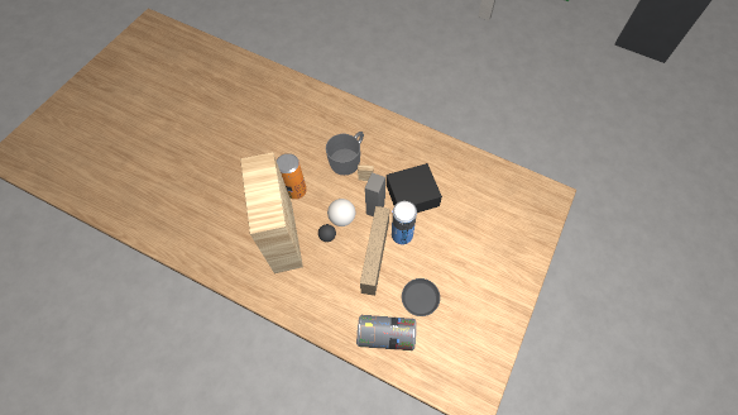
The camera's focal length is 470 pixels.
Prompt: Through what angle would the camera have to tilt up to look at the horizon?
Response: 63°.

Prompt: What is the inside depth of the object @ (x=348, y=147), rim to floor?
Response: 6.2 cm.

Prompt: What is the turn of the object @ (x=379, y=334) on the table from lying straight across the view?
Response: 6°.

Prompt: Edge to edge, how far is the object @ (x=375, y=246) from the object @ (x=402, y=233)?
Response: 1.0 cm.

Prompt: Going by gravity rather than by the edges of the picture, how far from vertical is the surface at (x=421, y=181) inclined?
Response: 90°.

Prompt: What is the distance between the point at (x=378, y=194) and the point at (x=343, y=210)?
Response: 10.4 cm.

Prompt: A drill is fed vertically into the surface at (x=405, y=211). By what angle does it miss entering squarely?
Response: 1°.

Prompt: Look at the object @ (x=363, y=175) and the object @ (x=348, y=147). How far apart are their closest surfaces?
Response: 1.1 cm.

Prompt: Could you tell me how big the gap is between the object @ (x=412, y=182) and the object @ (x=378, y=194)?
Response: 1.9 cm.

